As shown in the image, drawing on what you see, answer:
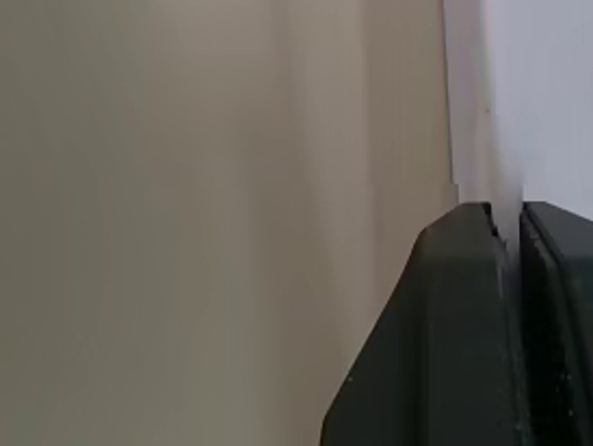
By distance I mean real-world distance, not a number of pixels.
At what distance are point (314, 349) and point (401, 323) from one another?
81mm

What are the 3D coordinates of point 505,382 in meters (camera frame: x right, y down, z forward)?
(0.016, 0.012, 0.064)

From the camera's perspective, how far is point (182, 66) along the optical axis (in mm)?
142

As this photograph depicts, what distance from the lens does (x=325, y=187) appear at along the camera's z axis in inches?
6.26

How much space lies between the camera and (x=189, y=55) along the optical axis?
143 mm

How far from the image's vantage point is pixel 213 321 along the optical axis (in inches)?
5.56

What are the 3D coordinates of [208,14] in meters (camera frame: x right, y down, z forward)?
(-0.015, -0.035, 0.146)

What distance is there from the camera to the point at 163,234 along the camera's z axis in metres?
0.14

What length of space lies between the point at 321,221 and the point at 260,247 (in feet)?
0.05

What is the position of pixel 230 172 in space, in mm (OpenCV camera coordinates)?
(-11, -9, 146)

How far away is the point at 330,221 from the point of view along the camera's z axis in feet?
0.52

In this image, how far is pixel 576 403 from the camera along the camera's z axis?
0.06m

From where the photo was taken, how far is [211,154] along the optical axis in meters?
0.14

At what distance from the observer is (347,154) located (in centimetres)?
16.3
